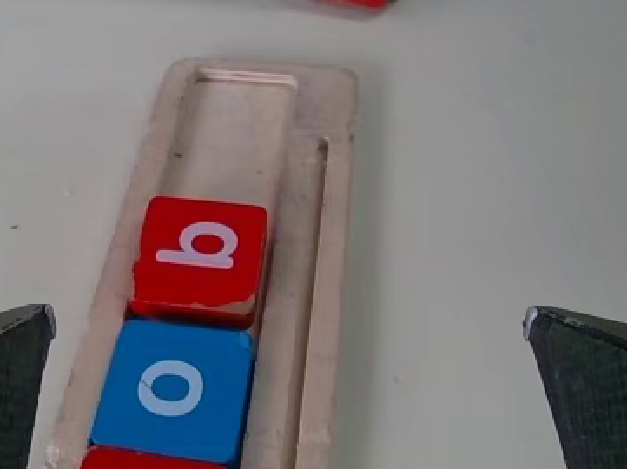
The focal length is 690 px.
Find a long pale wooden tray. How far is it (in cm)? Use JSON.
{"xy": [254, 132], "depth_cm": 19.8}
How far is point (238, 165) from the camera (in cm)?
19.1
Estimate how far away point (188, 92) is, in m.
0.208
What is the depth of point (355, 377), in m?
0.156
